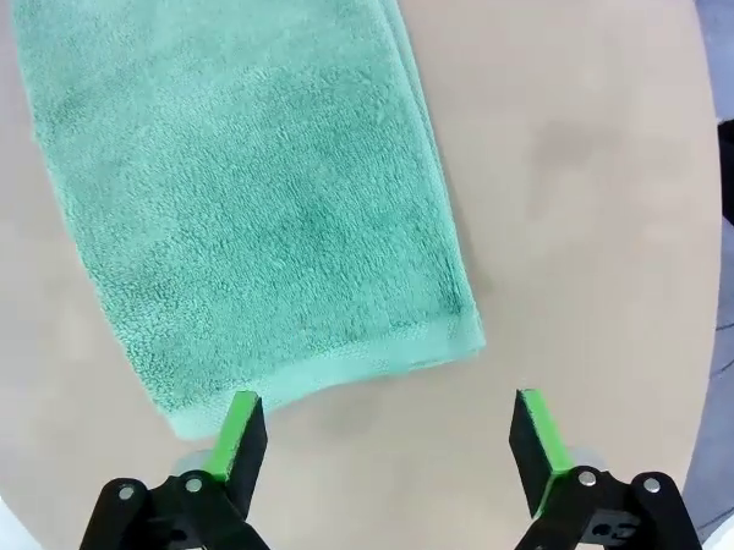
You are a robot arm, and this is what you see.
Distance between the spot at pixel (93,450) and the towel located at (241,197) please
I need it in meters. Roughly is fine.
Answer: 0.20 meters
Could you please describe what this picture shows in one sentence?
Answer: A folded teal towel lies on a beige surface, with the black and green fingers of a gripper visible at the bottom of the view.
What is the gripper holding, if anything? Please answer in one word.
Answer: Nothing
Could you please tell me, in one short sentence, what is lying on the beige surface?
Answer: A folded teal towel is lying on the beige surface.
